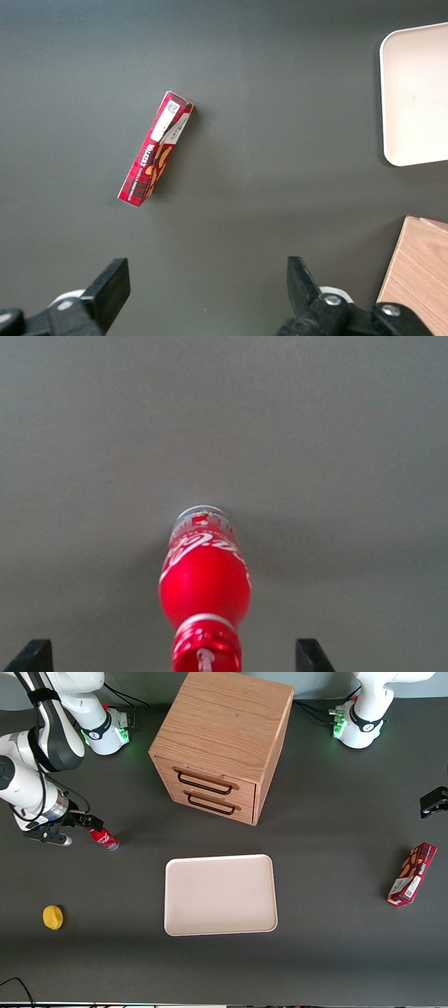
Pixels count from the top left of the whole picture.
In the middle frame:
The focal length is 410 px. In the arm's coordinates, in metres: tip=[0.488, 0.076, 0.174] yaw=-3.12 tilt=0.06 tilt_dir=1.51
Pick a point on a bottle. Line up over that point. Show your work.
Bottle: pixel (207, 588)
Spot straight below the gripper: (170, 639)
Error right in the image ≈ 0.014 m
Error up in the image ≈ 0.009 m
Image right, in the arm's axes = (cos(yaw), sin(yaw)) = (cos(-3.12), sin(-3.12)) = (-1.000, -0.022)
Image up, in the arm's axes = (-sin(yaw), cos(yaw)) = (0.022, -1.000)
Move = error right · image right + error up · image up = 0.014 · (-1.000, -0.022) + 0.009 · (0.022, -1.000) = (-0.014, -0.009) m
Target = tip + move = (0.488, 0.076) + (-0.014, -0.009) = (0.474, 0.067) m
Length of the move = √((-0.014)² + (-0.009)²) = 0.017 m
Lined up before the move (within 0.02 m)? 0.017 < 0.02, so yes
